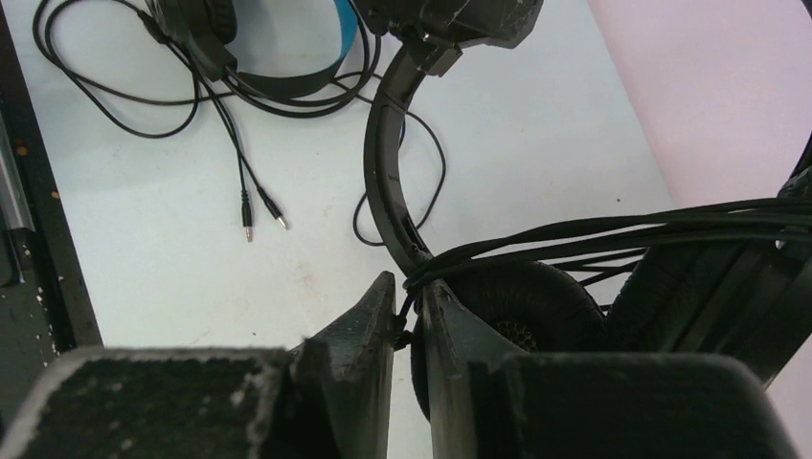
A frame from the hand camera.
Where would the earcup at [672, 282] land, top or bottom, once the image is given a quarter-turn counterclockwise?
[a] top
[b] bottom
a
Would the NumPy slice img[:, img.shape[1] // 2:] include the bulkier black headset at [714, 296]?
[a] yes
[b] no
a
